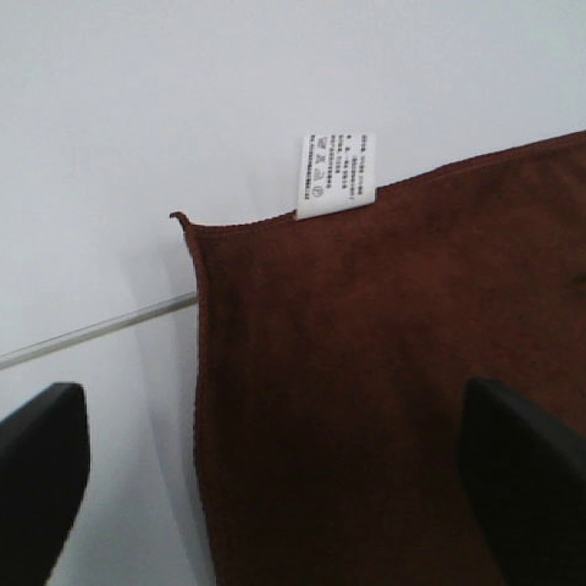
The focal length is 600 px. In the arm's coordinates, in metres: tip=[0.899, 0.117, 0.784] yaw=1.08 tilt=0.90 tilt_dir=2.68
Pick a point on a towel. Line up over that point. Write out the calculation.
Towel: pixel (398, 368)
Going straight down, the gripper lands at: (275, 484)
Error right in the picture ≈ 0.038 m
Error up in the picture ≈ 0.034 m
Picture right, in the arm's axes = (cos(yaw), sin(yaw)) = (cos(1.08), sin(1.08)) = (0.471, 0.882)
Picture up, in the arm's axes = (-sin(yaw), cos(yaw)) = (-0.882, 0.471)
Move = error right · picture right + error up · picture up = 0.038 · (0.471, 0.882) + 0.034 · (-0.882, 0.471) = (-0.012, 0.050) m
Target = tip + move = (0.899, 0.117) + (-0.012, 0.050) = (0.887, 0.167) m
Length of the move = √((-0.012)² + 0.050²) = 0.051 m
Lined up before moving (within 0.02 m)? 0.051 ≥ 0.02, so no
